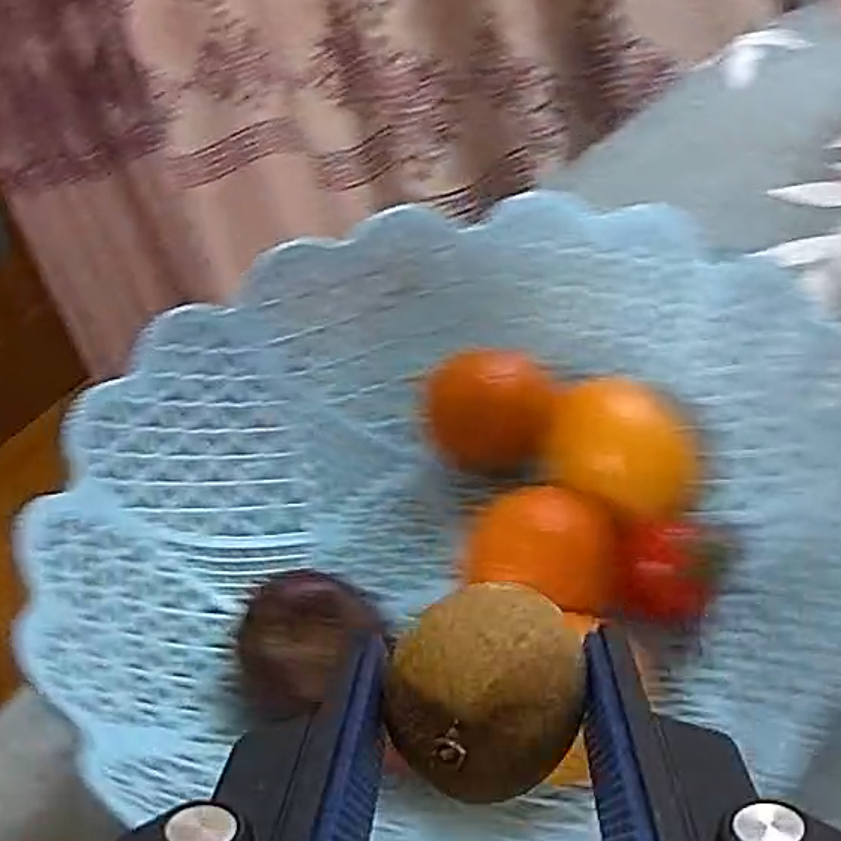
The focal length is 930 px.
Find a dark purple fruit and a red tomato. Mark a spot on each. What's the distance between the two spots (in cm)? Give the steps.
Dark purple fruit: at (296, 630), depth ≈ 21.1 cm
Red tomato: at (670, 562), depth ≈ 21.4 cm
Offset across the image ≈ 9.0 cm
Depth offset = 21.4 − 21.1 = 0.3 cm
Total distance = √(offset across the image² + depth offset²) = √(9.0² + 0.3²) = 9.0 cm
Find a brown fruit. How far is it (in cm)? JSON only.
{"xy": [487, 670], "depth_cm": 10.9}
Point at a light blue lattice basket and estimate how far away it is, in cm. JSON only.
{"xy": [254, 447], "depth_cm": 27.5}
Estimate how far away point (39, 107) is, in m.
1.267
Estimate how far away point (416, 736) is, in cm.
11.0
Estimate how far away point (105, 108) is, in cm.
129.1
